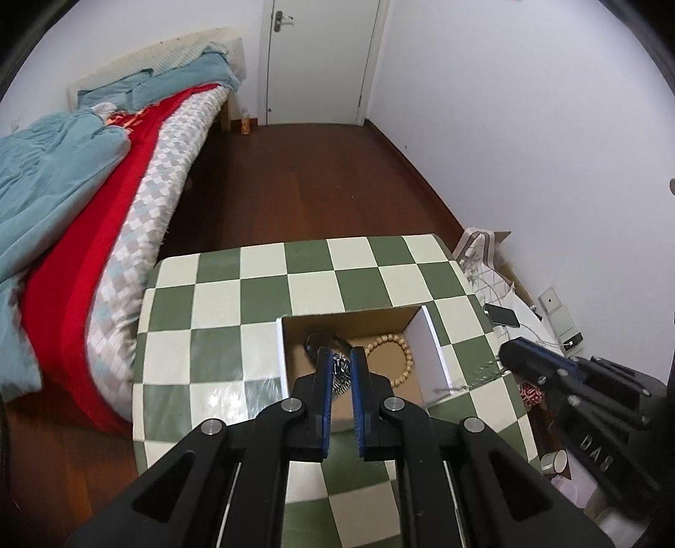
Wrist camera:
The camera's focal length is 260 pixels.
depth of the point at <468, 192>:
1061 mm
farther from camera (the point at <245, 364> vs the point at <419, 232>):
The point at <419, 232>
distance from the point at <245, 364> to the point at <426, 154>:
1481 mm
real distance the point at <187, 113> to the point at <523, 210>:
1426 mm
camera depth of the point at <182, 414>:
248 mm
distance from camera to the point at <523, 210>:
773 mm
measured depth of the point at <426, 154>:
1321 mm
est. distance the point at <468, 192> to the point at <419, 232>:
320 mm
